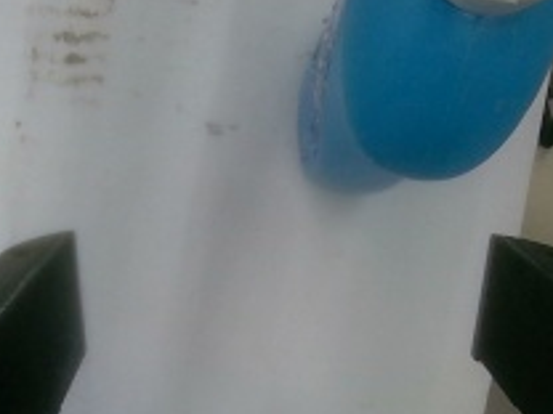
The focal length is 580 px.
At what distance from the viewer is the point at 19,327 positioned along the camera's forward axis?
0.251 ft

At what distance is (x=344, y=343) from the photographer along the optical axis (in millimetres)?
302

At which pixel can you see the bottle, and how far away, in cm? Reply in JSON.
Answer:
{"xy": [418, 78], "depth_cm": 13.8}

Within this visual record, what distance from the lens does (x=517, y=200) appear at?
0.306 meters

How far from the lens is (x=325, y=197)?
302 mm

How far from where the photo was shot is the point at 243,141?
300 mm

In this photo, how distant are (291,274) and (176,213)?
0.067 m

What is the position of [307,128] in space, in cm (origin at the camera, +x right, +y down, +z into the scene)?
(1.3, -3.4, 26.1)

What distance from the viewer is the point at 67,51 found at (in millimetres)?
296

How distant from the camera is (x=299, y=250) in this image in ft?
0.988

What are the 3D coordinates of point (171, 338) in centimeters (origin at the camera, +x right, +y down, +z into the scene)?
(-5.6, 7.0, 29.8)

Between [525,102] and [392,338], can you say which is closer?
[525,102]

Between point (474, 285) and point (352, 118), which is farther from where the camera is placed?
point (474, 285)

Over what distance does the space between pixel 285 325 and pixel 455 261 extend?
9.3 centimetres

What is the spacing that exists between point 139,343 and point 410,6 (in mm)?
226

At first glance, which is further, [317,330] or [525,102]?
[317,330]

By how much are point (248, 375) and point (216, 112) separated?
0.138 meters

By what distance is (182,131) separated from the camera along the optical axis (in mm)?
299
